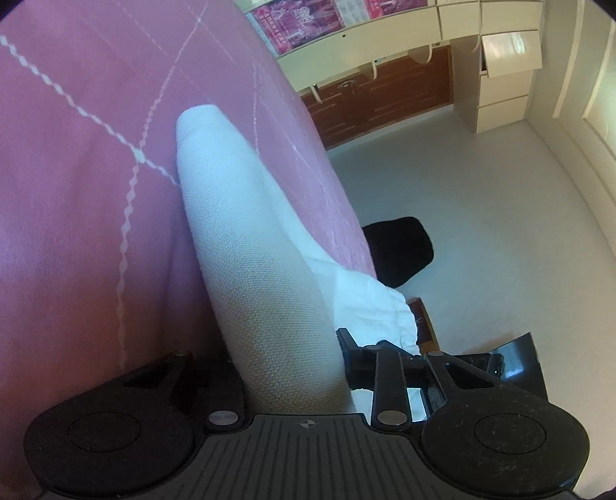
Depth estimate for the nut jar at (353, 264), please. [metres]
Nut jar not found.

Not the pixel distance, the real one: how far is pixel (445, 229) from pixel (481, 338), in metres?
About 1.06 m.

how far is pixel (387, 45) from the pink posters at (300, 19) in real life
[metres]
About 0.64 m.

I'd like to know which is nearer the camera: pixel (362, 70) or pixel (436, 200).
Pixel (362, 70).

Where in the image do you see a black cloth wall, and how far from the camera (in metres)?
Can't see any black cloth wall.

